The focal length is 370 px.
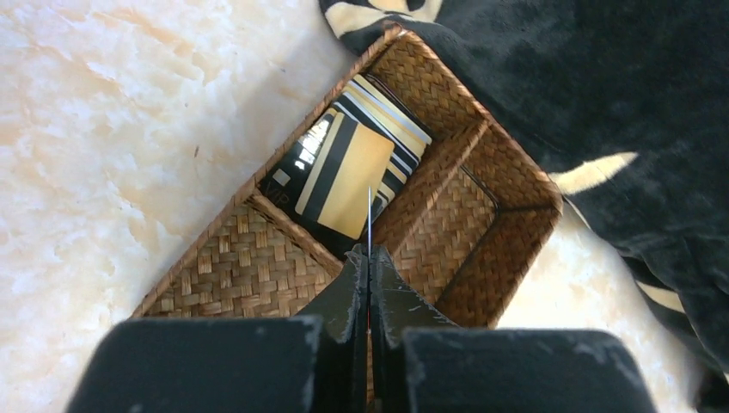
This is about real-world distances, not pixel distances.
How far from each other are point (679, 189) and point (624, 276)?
190 mm

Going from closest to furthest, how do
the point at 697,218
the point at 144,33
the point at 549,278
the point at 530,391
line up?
1. the point at 530,391
2. the point at 144,33
3. the point at 697,218
4. the point at 549,278

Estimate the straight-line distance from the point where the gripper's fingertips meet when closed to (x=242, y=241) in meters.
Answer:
0.16

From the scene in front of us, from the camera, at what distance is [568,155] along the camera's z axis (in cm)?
28.2

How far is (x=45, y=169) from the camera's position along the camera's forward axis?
9.17 inches

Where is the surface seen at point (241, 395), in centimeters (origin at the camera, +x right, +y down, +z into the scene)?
(-1.1, 1.5, 3.0)

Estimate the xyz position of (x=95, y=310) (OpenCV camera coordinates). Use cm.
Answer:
(-17.8, 6.7, 23.8)

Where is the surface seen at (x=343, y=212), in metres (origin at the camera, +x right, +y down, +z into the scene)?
(-0.021, 0.005, 0.282)

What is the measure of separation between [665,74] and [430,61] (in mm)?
144

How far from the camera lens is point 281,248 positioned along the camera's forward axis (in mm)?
283

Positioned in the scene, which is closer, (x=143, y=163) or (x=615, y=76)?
(x=615, y=76)

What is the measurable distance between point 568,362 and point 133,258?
28.0cm

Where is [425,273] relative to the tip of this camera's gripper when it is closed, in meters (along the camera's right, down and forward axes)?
(0.048, 0.040, 0.180)

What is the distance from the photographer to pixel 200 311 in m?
0.26

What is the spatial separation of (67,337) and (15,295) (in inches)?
1.52

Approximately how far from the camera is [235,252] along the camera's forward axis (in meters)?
0.27

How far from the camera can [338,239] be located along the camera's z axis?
27.9cm

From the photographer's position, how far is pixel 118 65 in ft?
0.82

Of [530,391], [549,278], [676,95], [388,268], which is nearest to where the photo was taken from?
[530,391]

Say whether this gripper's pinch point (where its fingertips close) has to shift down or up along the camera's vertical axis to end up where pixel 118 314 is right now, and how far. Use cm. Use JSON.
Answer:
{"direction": "down", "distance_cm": 5.2}

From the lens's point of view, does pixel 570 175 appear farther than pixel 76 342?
Yes

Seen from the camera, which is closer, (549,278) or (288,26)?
(288,26)

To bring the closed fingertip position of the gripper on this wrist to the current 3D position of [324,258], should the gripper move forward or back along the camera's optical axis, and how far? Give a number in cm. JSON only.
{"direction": "forward", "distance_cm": 8.4}

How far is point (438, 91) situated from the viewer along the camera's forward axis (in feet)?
0.92

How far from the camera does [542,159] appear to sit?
288mm

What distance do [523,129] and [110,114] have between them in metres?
0.29

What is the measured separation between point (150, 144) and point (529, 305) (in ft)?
1.19
